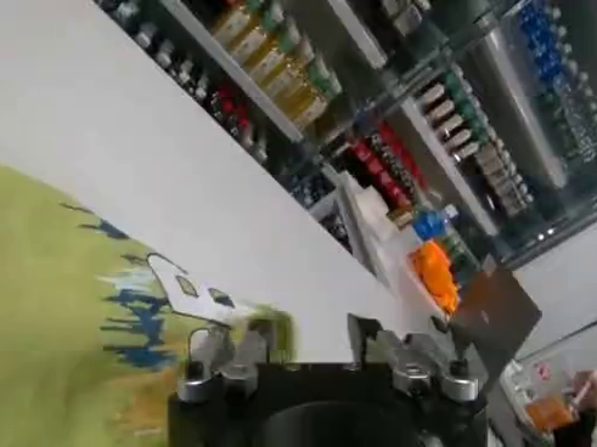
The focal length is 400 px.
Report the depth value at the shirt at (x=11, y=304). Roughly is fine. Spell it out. One hundred eighty-seven millimetres
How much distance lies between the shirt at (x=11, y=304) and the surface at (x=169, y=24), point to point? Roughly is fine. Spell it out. One thousand three hundred forty millimetres
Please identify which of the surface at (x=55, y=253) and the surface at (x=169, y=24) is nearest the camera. The surface at (x=55, y=253)
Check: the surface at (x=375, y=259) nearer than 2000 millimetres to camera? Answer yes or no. Yes
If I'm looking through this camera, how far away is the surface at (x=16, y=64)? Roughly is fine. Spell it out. Three hundred two millimetres
